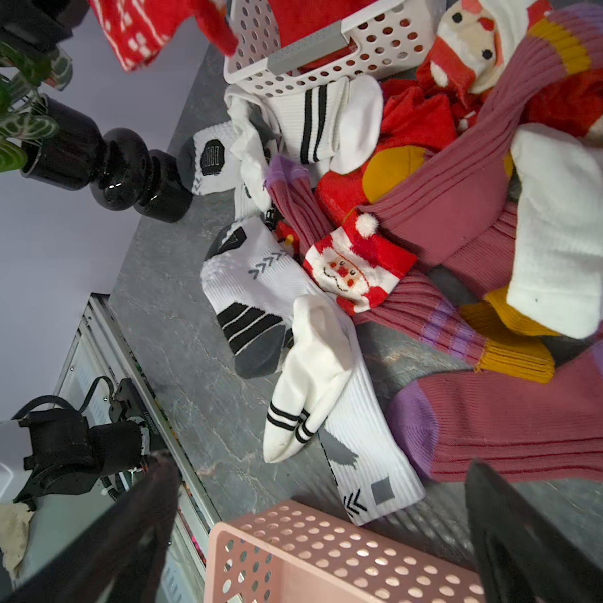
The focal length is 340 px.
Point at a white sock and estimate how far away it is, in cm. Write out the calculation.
Location: (574, 254)
Endpoints: (567, 335), (573, 137)
Size in the image = √((573 - 567)² + (335 - 137)²) = 198 px
Real size ≈ 11.0 cm
Distance from the camera = focal length × real size / size in the image = 340 × 11.0 / 198 = 18.9 cm
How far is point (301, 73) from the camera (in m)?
0.328
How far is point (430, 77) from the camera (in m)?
0.284
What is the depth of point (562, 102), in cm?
21.6
